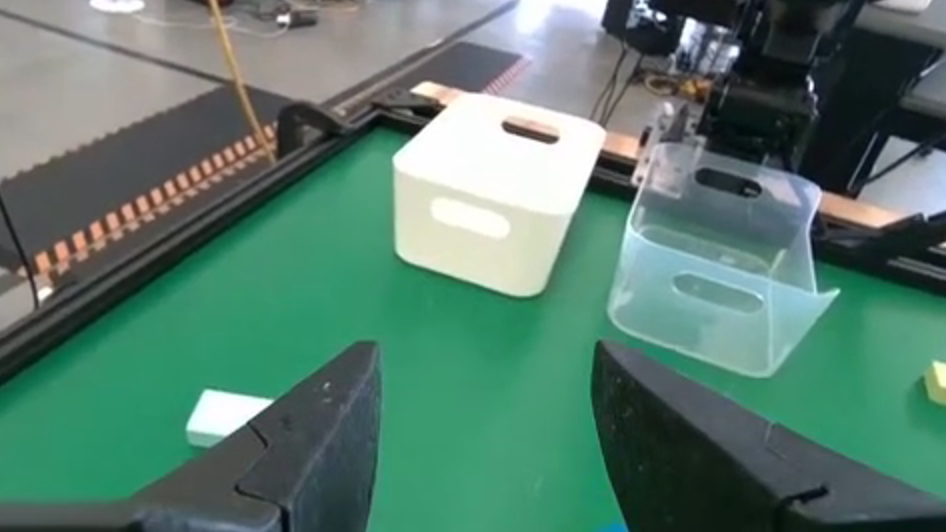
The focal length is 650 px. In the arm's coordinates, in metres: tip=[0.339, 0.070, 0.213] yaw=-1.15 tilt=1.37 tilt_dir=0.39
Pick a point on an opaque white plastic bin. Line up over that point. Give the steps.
Opaque white plastic bin: pixel (495, 195)
Where the gripper would land: below the image
Gap right in the image ≈ 0.055 m
Gap up in the image ≈ 0.330 m
Image right, in the arm's axes = (cos(yaw), sin(yaw)) = (cos(-1.15), sin(-1.15)) = (0.408, -0.913)
Image up, in the arm's axes = (-sin(yaw), cos(yaw)) = (0.913, 0.408)
Move = gap right × image right + gap up × image up = 0.055 × (0.408, -0.913) + 0.330 × (0.913, 0.408) = (0.324, 0.084) m
Goal = tip + move = (0.339, 0.070) + (0.324, 0.084) = (0.663, 0.154) m
Length of the move = √(0.324² + 0.084²) = 0.335 m
Lined up before the move (within 0.02 m)? 0.335 ≥ 0.02, so no
